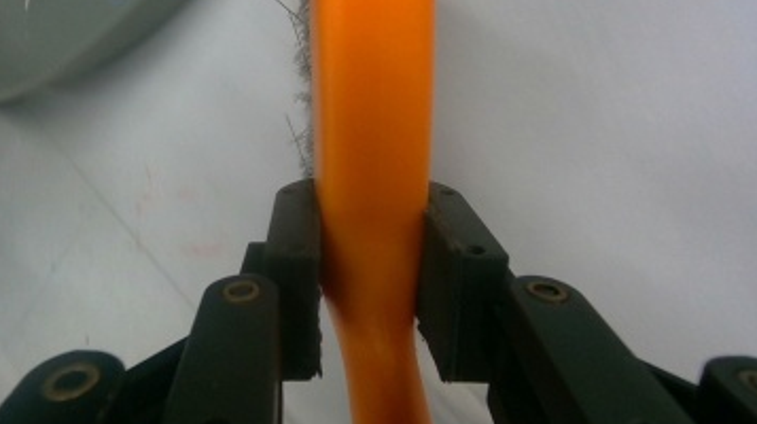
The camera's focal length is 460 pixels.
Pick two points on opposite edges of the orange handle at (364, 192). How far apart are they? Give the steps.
Actual size ≈ 2.2 cm
Opposite edges: (319, 192), (427, 192)
Apparent size = 427 − 319 = 108 px
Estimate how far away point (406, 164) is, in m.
0.089
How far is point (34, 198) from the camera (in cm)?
21.7
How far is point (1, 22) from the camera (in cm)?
23.8
